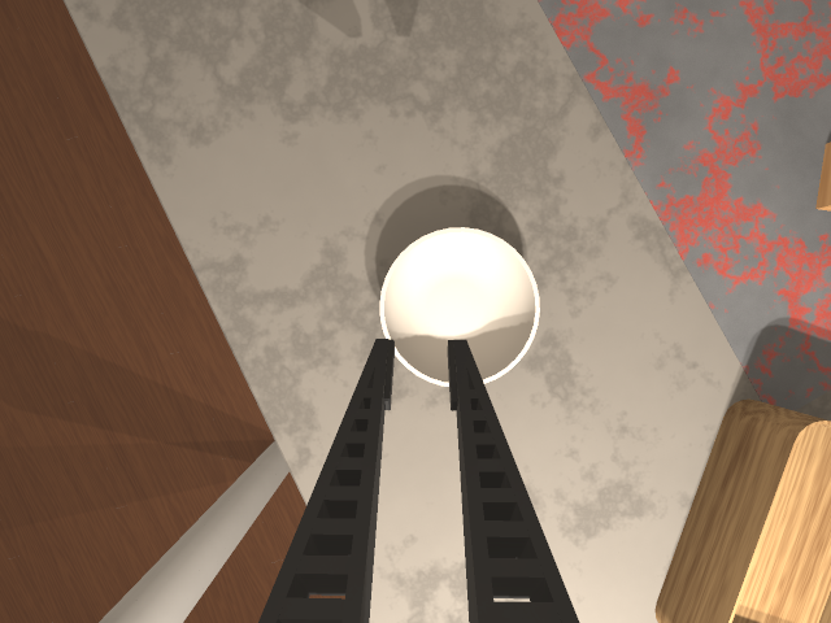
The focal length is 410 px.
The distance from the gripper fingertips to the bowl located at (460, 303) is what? 6 in
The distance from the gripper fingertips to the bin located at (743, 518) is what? 11 in
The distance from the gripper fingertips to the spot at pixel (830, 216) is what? 14 in
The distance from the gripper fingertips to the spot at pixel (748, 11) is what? 15 in
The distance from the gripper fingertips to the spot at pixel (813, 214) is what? 14 in
